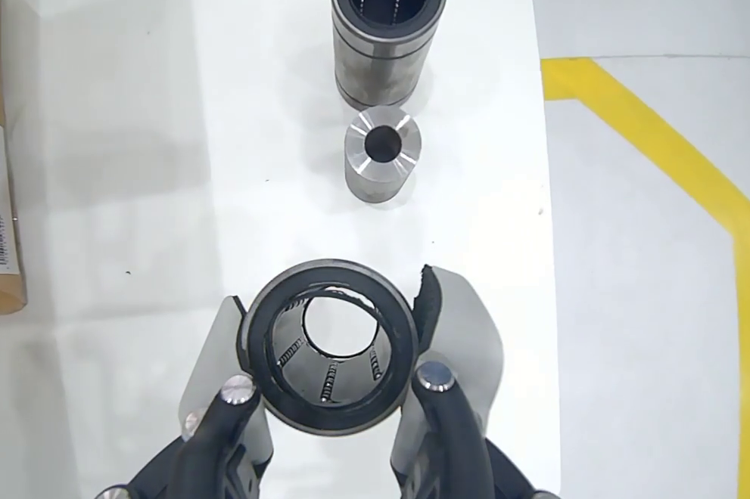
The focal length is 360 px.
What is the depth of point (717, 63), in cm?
76.1
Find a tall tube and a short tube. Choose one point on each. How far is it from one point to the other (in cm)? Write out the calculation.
Tall tube: pixel (387, 28), depth ≈ 15.2 cm
Short tube: pixel (378, 160), depth ≈ 17.8 cm
Difference across the image ≈ 4.9 cm
Depth difference = 17.8 − 15.2 = 2.6 cm
Distance = √(difference across the image² + depth difference²) = √(4.9² + 2.6²) = 5.5 cm
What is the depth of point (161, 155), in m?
0.228
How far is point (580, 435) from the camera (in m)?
0.799
